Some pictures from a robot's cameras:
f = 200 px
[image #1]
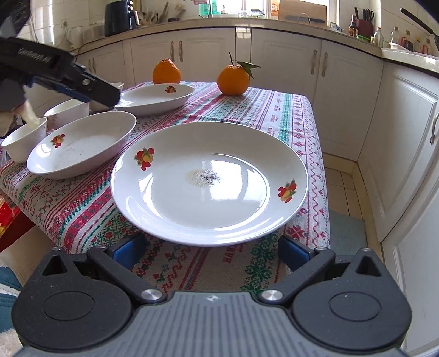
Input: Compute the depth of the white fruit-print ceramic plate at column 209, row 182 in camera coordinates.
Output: 8.0 inches.
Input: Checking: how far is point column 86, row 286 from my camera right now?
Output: 2.1 inches.
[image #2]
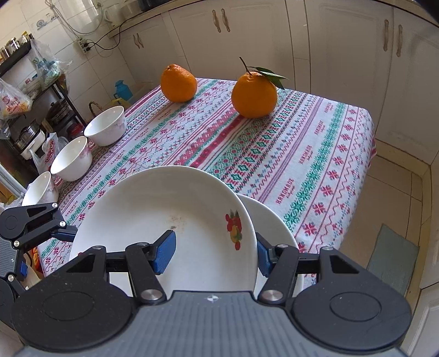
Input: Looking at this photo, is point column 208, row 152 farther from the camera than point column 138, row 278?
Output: Yes.
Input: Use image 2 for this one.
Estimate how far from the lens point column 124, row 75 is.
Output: 65.0 inches.
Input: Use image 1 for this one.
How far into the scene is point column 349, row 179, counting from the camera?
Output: 42.9 inches.
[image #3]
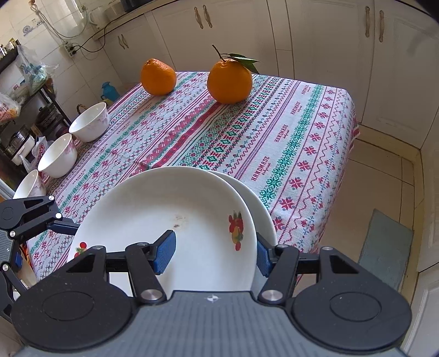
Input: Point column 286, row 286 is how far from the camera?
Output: 2.4 inches.
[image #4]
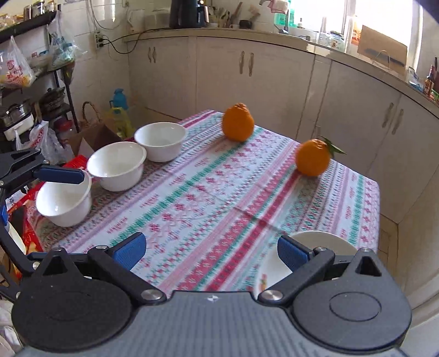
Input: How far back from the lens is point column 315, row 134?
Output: 38.8 inches.
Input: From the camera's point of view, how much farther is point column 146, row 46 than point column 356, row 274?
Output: 49.1 inches.
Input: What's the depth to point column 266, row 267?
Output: 8.8 inches.
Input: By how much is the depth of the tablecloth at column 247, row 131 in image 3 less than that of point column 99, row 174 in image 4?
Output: 2.1 inches.
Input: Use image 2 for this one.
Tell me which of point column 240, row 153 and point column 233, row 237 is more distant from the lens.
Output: Point column 240, row 153.
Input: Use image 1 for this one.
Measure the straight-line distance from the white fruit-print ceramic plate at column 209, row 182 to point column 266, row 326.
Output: 6.6 inches.
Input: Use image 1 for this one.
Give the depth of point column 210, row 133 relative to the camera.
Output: 9.8 inches.
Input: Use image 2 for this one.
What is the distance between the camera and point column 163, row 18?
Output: 37.4 inches.
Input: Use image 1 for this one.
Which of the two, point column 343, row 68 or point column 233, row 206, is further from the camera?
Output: Point column 343, row 68.
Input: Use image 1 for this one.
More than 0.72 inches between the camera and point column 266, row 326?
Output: Yes.
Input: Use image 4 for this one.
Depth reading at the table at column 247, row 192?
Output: 14.5 inches.
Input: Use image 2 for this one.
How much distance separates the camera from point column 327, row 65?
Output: 27.1 inches.
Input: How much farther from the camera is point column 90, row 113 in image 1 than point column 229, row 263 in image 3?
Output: 10.9 inches.
